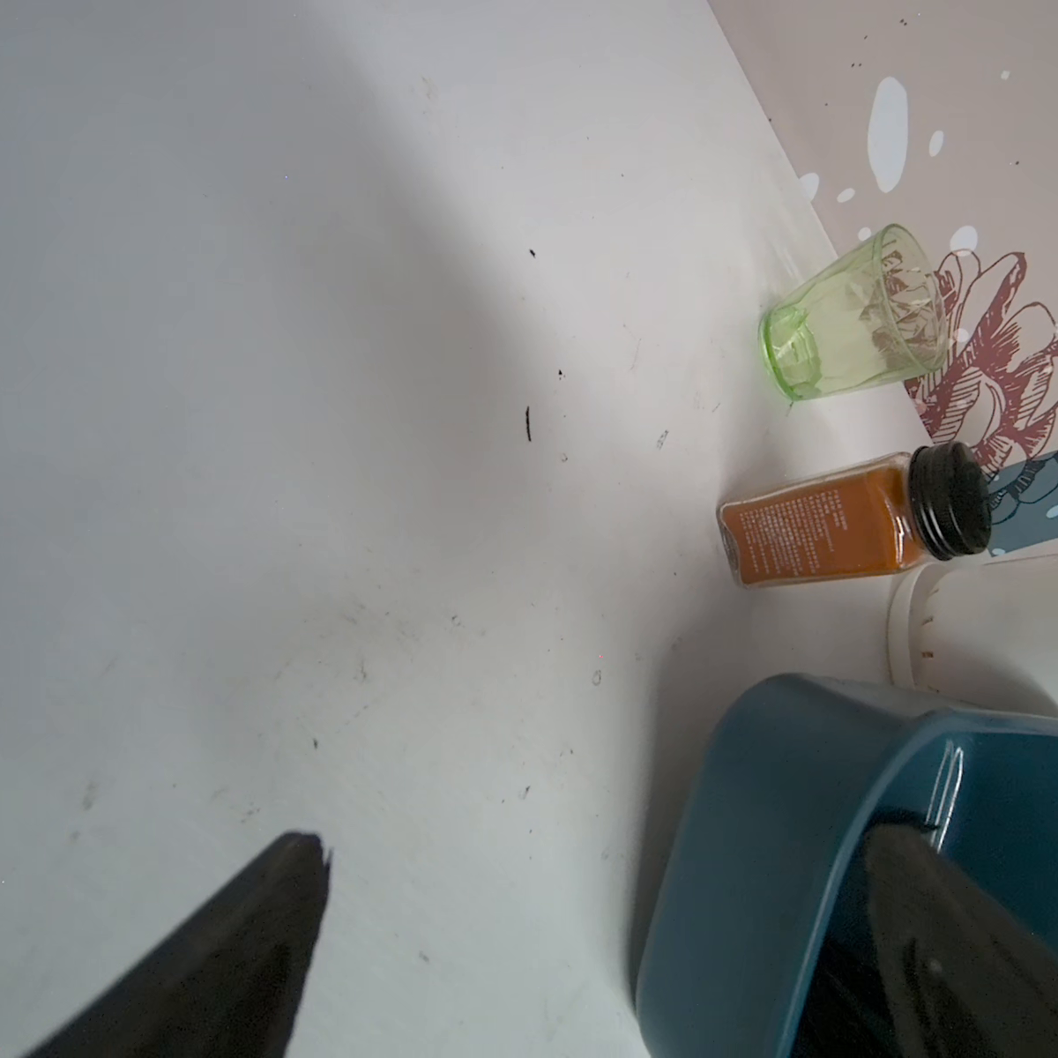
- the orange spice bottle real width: 4.2 cm
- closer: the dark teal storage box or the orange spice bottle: The dark teal storage box
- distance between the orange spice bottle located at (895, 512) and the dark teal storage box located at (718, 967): 16.3 cm
